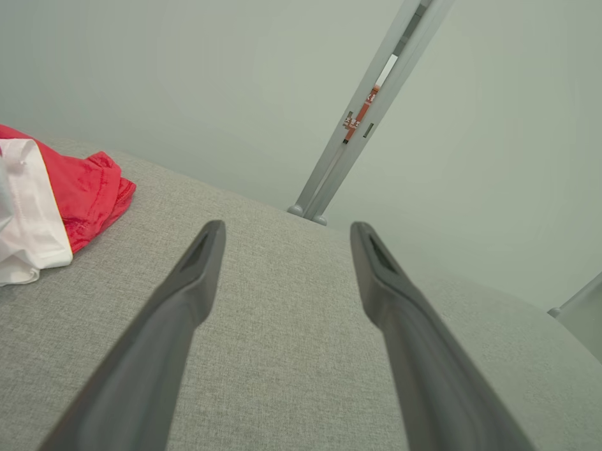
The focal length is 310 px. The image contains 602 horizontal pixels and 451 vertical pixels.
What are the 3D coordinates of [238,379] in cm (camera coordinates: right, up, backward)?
(-4.5, -11.0, -22.2)

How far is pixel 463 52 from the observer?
629 mm

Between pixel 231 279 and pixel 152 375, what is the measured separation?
0.237m

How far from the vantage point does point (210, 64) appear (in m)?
0.599

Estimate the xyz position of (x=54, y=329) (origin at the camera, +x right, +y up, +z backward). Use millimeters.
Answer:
(-160, -68, -189)

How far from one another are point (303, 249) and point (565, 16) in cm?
71.8

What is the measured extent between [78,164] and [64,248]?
0.118m

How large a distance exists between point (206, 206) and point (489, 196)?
74.5cm

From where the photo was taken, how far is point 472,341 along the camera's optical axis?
1.318ft

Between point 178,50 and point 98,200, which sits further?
point 178,50

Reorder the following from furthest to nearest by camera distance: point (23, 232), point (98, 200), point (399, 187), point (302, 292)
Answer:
point (399, 187) > point (302, 292) > point (98, 200) > point (23, 232)

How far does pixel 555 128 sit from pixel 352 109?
47.9 cm

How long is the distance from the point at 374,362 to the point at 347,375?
3.7 centimetres

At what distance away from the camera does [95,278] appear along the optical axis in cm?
22.9

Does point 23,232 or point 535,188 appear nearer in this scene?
point 23,232

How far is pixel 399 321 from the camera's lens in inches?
3.01

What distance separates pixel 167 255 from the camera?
0.917 feet

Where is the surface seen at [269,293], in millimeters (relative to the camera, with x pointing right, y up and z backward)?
(-30, -65, -301)

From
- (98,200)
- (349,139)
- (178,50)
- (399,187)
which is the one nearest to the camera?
(98,200)

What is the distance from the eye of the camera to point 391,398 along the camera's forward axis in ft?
0.895

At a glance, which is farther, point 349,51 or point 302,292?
point 349,51

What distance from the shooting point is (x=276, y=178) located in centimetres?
74.8

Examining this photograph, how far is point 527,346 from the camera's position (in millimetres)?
472
